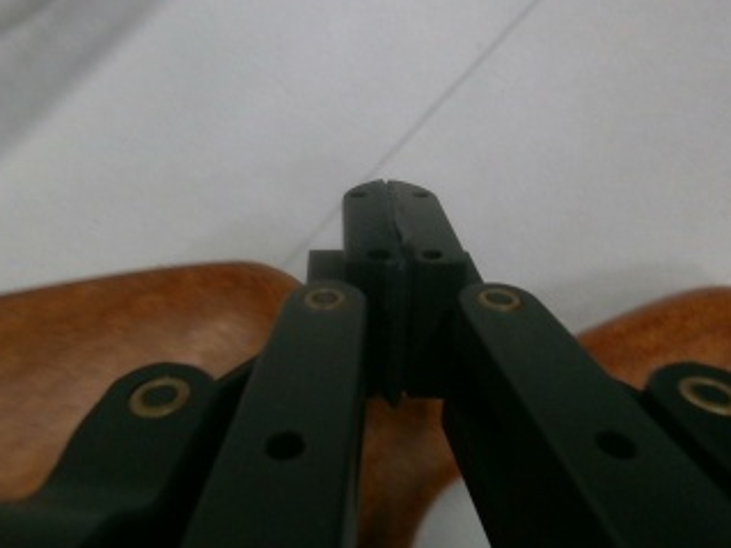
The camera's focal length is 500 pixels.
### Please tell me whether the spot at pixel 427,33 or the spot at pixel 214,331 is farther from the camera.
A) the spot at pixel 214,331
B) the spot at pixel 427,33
B) the spot at pixel 427,33

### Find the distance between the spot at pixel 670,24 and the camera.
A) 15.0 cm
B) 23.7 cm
A) 15.0 cm

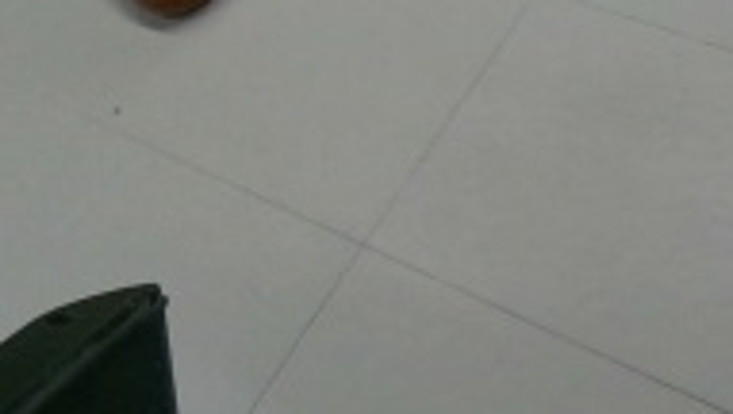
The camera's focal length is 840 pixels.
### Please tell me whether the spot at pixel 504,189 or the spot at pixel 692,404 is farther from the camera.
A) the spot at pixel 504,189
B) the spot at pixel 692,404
A) the spot at pixel 504,189

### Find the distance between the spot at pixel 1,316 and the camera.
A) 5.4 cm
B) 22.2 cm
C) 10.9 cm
B) 22.2 cm

